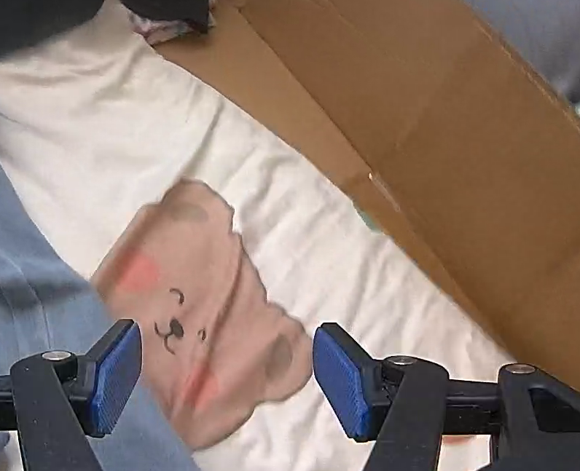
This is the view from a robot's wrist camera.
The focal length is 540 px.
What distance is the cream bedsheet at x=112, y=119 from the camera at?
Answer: 49.9 cm
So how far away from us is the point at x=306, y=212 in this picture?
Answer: 51.9 cm
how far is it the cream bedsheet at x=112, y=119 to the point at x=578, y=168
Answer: 43.0 cm
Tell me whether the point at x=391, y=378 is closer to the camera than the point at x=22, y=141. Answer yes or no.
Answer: yes
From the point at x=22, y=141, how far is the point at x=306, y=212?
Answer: 27.7 cm
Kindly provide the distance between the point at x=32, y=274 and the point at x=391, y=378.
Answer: 34.1 cm
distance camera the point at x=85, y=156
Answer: 46.8 cm
